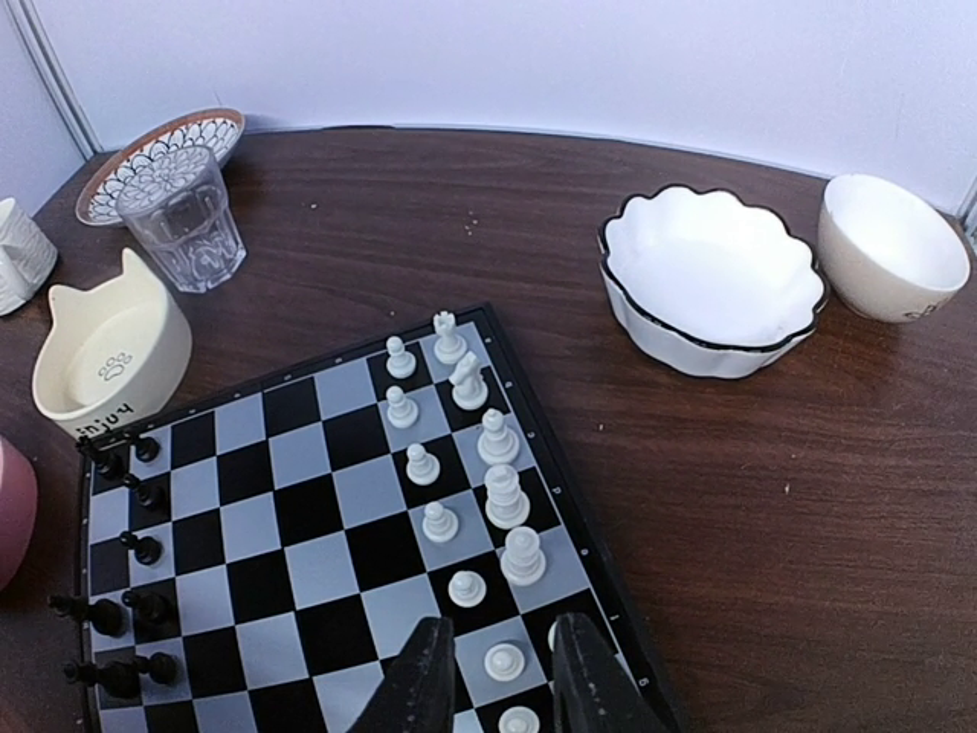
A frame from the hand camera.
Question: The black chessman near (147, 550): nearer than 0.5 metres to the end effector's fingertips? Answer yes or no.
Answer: yes

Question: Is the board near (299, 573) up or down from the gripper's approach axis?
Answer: down

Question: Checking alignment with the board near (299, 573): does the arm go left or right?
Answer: left

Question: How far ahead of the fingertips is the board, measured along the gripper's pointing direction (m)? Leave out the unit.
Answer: 0.094

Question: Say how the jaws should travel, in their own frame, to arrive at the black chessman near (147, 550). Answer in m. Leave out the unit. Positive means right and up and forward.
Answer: -0.181, -0.087, 0.093

